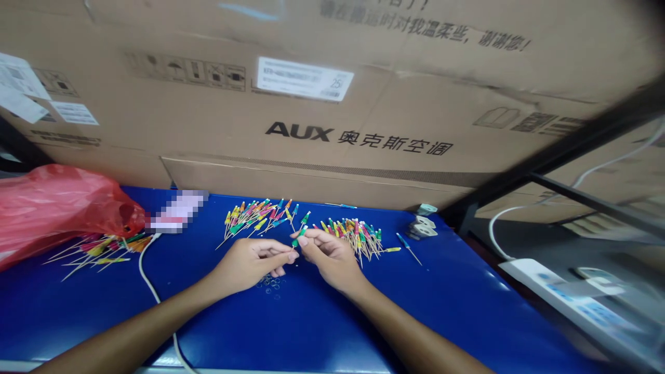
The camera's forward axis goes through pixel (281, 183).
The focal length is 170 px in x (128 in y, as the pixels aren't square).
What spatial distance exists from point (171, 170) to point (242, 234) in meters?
0.28

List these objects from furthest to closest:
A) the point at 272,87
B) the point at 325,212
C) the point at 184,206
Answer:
the point at 325,212 > the point at 184,206 > the point at 272,87

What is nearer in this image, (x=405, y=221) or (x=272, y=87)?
(x=272, y=87)

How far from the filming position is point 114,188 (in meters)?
0.40

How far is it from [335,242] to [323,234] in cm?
2.2

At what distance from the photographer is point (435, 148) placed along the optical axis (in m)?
0.36

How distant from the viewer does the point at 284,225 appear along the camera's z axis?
0.41 metres

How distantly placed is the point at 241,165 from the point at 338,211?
32.1 cm

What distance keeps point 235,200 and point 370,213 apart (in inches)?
15.93

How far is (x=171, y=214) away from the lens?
0.40 meters

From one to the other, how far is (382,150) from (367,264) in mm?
321

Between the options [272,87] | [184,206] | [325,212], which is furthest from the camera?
[325,212]

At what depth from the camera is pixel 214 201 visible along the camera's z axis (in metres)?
0.47

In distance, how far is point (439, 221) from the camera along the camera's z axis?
1.669 feet

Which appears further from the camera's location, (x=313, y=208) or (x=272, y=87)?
(x=313, y=208)

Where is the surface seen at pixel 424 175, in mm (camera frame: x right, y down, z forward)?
(358, -26, 417)

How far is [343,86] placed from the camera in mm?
267

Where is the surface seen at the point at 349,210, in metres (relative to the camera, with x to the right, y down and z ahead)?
(0.201, 0.108, 0.497)

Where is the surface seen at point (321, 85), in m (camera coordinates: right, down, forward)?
(0.064, -0.207, 0.266)

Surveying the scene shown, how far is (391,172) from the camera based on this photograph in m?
0.41

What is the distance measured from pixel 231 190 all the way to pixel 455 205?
679 millimetres

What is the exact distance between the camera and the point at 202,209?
452mm
